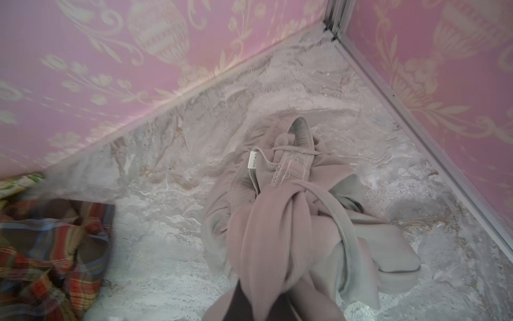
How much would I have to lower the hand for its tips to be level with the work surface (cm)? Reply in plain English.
The drop is 19.2 cm.

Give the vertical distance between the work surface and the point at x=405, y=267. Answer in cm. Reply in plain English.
Its height is 4.6 cm.

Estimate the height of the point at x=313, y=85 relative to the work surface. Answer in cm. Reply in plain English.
It's 0.0 cm up.

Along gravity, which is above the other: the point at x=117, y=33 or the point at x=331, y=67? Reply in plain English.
The point at x=117, y=33 is higher.

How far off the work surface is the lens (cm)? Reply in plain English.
It's 29.5 cm up.

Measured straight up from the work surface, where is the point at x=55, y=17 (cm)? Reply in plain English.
Its height is 17.4 cm.

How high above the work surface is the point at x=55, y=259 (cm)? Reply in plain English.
Its height is 6.2 cm.

